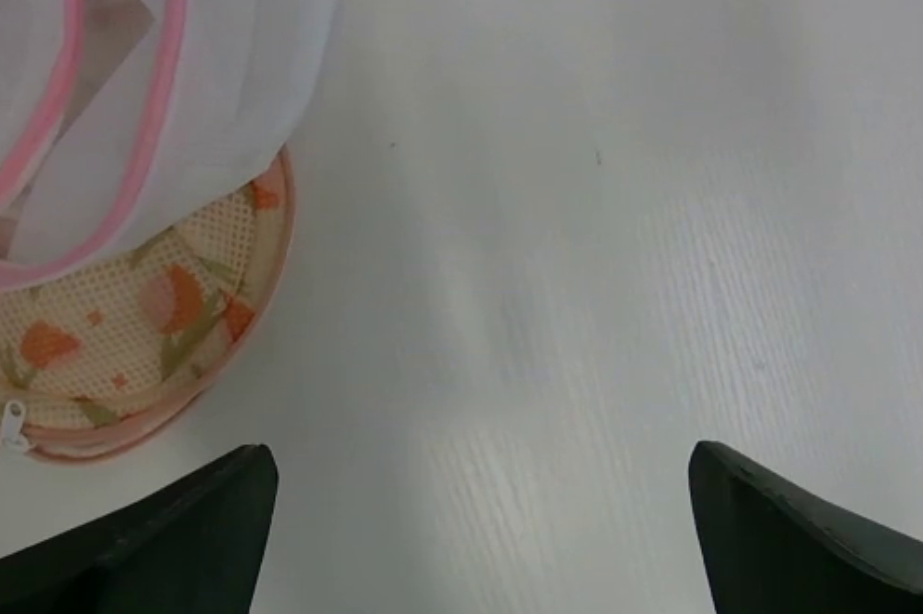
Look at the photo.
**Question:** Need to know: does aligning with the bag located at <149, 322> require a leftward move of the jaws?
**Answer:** Yes.

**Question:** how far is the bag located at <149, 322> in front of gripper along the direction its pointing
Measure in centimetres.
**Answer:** 10.9 cm.

